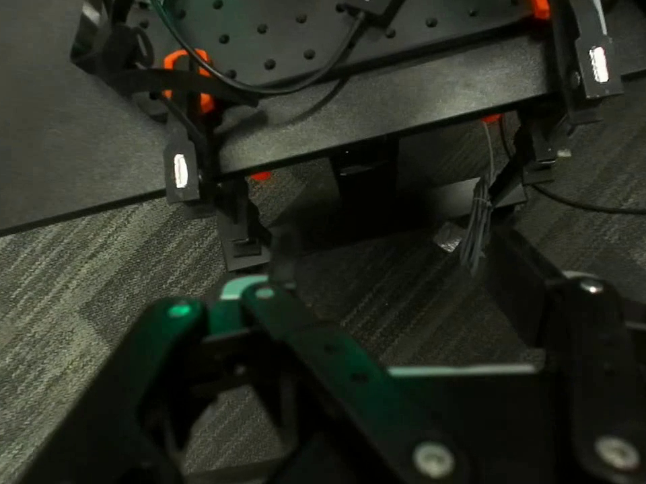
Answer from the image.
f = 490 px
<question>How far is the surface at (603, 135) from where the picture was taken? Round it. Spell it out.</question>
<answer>One hundred twenty-two centimetres.</answer>
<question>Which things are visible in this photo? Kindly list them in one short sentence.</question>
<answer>The photo shows a dark table, black mechanical parts with orange pieces, a perforated black panel, cables, a grey patterned floor and part of a gripper.</answer>
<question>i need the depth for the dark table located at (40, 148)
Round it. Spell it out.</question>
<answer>Forty-six centimetres.</answer>
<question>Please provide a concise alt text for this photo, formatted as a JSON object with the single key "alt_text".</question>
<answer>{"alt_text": "View from above of black mechanical parts and cables at the edge of a dark table, with grey patterned carpet below and a blurred gripper in the foreground."}</answer>
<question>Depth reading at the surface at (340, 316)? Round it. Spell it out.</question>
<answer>One hundred twenty-two centimetres.</answer>
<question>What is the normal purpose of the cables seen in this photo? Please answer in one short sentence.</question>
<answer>Cables are normally used to carry electrical power or data between devices.</answer>
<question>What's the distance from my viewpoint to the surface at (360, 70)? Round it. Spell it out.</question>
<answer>Forty-two centimetres.</answer>
